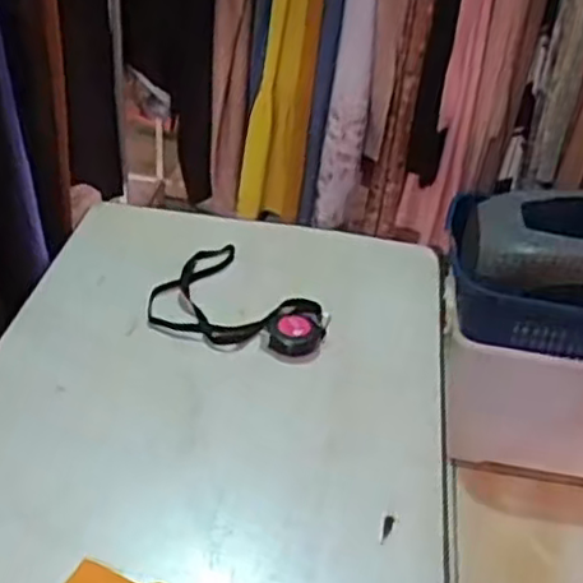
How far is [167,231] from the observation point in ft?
3.324

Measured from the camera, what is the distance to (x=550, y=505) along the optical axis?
1712 millimetres

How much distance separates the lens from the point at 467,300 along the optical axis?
5.020 ft

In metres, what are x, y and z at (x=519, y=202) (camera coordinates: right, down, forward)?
(0.440, -0.172, 1.651)

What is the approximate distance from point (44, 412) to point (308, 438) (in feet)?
0.795

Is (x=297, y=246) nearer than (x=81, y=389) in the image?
No

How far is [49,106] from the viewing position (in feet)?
3.026

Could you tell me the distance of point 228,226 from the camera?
102.1 centimetres

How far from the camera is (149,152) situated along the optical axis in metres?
2.580

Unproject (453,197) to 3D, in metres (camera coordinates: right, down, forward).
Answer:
(0.365, -0.214, 1.926)

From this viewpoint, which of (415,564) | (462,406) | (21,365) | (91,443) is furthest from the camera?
(462,406)

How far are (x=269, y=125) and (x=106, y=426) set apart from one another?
114.4cm

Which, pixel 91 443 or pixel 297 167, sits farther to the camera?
pixel 297 167

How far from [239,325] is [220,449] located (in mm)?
174

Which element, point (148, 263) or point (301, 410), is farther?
point (148, 263)

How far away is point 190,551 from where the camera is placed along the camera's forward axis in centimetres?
64.6

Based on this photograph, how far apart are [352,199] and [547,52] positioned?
1.691 feet

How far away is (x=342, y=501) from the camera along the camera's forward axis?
0.703 meters

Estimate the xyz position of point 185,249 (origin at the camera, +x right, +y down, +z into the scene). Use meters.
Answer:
(-0.127, -0.050, 0.983)

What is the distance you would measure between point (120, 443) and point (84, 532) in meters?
0.103

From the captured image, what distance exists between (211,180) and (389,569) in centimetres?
149.8

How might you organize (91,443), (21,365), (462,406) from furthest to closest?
(462,406) > (21,365) > (91,443)

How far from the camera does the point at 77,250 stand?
94.4cm
